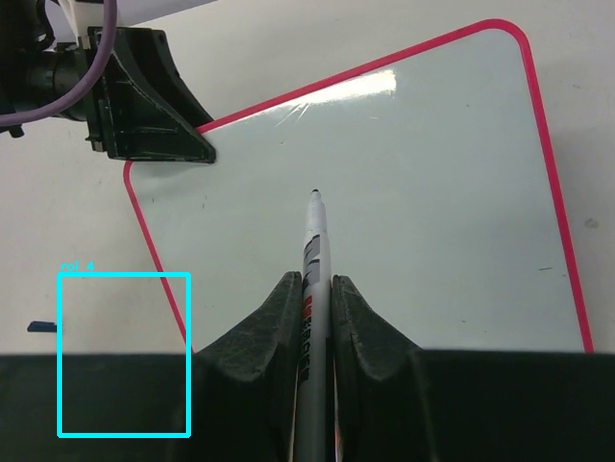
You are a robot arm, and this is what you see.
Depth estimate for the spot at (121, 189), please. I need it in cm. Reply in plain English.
That's 61.8 cm.
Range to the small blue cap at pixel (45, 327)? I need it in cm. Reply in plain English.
Around 57.8 cm.
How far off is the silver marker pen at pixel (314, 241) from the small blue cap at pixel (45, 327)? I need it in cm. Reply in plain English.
Around 56.9 cm, point to point.
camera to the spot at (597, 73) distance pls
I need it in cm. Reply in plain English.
Roughly 39.5 cm.
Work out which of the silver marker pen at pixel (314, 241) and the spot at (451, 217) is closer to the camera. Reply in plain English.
The silver marker pen at pixel (314, 241), it seems.
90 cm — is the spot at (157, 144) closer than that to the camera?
Yes
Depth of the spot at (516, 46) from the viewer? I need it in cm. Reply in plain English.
It's 25.9 cm away.
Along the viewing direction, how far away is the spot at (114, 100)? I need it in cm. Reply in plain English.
Roughly 34.1 cm from the viewpoint.
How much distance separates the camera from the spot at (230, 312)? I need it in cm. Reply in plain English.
40.9 cm or so.
